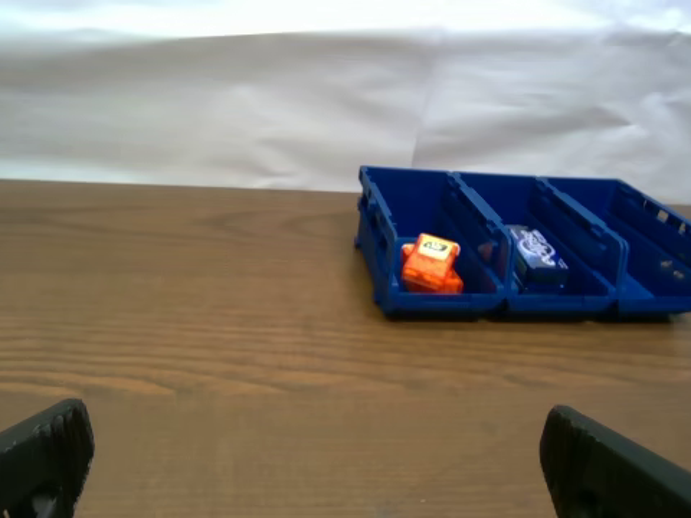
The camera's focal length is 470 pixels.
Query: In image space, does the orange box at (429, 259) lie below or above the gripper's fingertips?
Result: above
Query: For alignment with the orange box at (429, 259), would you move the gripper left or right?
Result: right
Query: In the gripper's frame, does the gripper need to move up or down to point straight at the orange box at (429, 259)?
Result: down
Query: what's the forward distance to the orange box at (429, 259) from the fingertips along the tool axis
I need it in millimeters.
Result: 297 mm
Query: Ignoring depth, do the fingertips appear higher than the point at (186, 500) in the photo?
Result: yes
